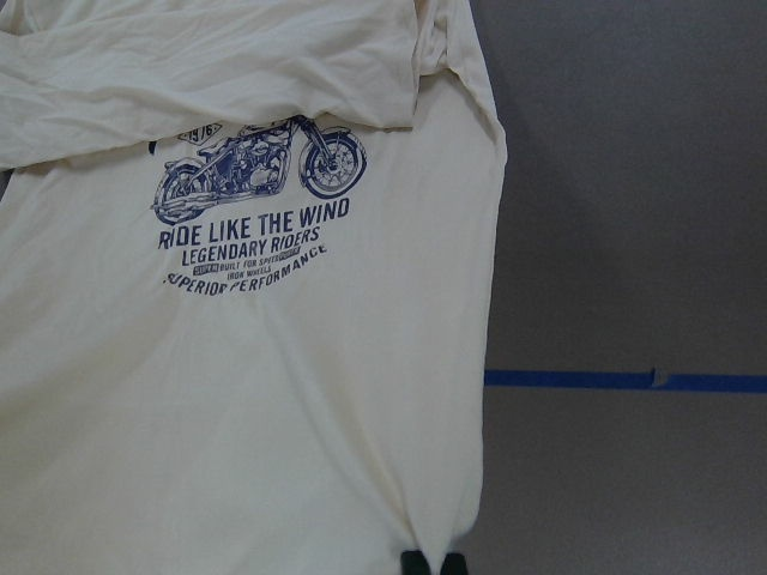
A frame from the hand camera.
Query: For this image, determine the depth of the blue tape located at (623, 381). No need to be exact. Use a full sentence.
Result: From where the picture was taken, the blue tape located at (623, 381) is about 0.34 meters away.
